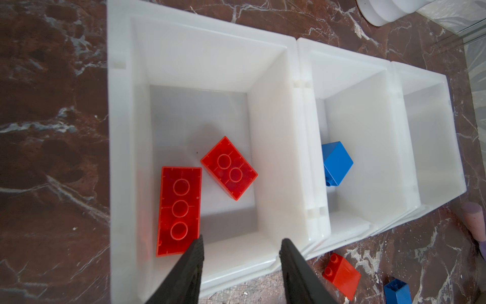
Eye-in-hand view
Q1. fingertips—the blue oblong plastic brick located at (397, 289) distance? [m] Just the number.
A1. 0.299

Q2. How far in front of the end effector tip, along its axis, is the long red lego located at (179, 210)? [m] Just the number.
A2. 0.044

Q3. The long red lego located at (179, 210) sideways from the fingers: how far? [m] Just the number. Count right as positive.
A3. -0.050

